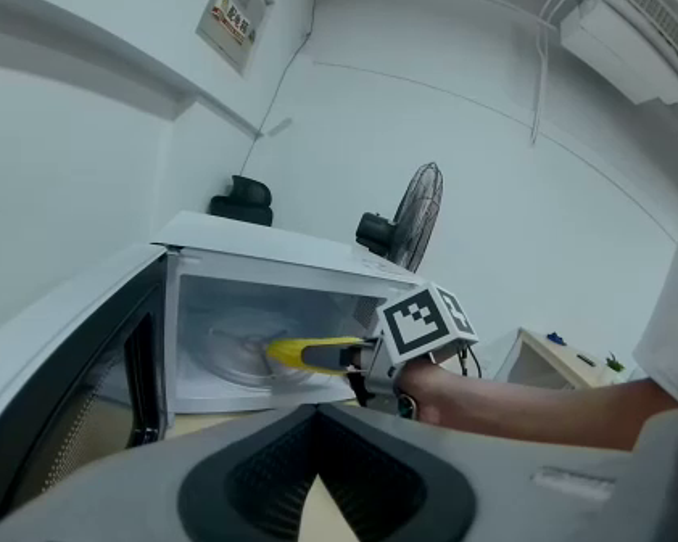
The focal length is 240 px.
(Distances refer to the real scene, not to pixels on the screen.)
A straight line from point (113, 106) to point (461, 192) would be 1.88 m long.
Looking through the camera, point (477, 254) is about 1.58 m away.
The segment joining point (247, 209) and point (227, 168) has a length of 0.28 m.
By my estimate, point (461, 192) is 1.52 m from the camera.
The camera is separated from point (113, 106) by 0.59 m.
